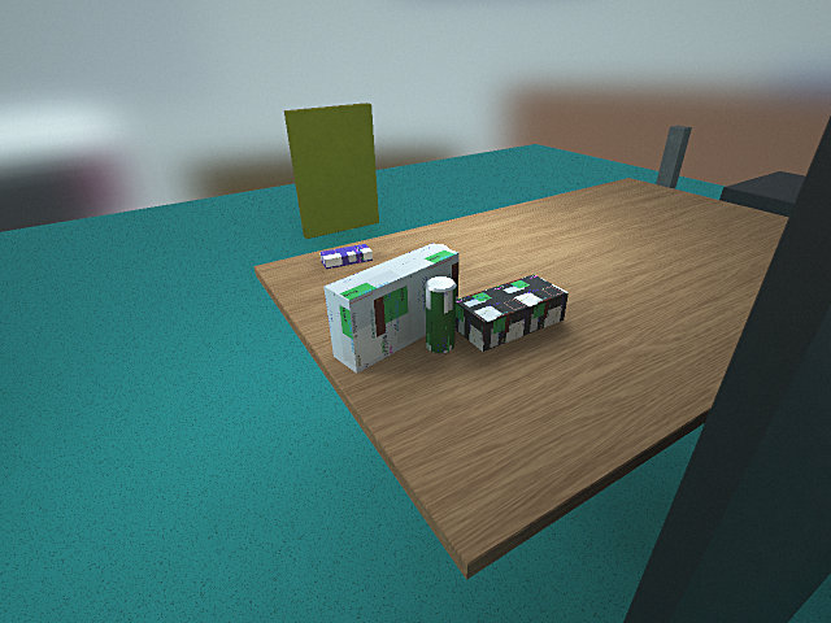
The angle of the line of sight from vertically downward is 59 degrees.
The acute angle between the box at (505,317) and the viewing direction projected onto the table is 60 degrees.
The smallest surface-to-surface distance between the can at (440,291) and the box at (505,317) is 1 in.
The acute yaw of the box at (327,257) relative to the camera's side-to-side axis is 23 degrees.
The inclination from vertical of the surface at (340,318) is 0 degrees.
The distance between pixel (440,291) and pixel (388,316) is 4 in.
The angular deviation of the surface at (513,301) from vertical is 90 degrees.
